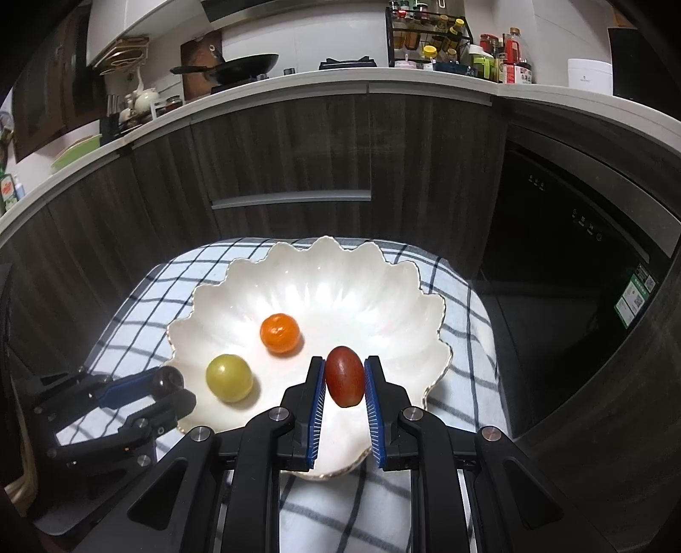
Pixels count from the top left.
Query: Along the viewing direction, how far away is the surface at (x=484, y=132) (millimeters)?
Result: It's 580 mm away.
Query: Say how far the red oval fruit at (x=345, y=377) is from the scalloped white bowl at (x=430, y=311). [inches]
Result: It comes to 6.1 in.
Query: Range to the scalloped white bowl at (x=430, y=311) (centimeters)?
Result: Roughly 24.3 cm.
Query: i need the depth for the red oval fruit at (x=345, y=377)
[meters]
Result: It's 0.115 m away.
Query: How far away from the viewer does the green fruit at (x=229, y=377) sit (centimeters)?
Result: Approximately 21.6 cm.
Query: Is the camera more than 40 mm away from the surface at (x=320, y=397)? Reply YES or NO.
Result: YES.
